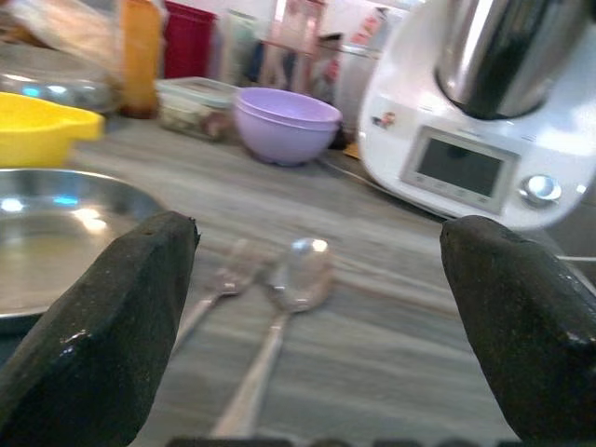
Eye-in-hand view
Q1. When the shiny metal bowl located at (55, 237) is dragged toward the photo's centre, which side of it leads, left or right?
A1. Right

Q2. Swinging the camera right or left: which one points it more away from the shiny metal bowl located at (55, 237)?
A2. Right

Q3. Say the big white machine located at (475, 113) is blown leftward. Does it drift toward the edge or the middle of the image?
A3. The middle

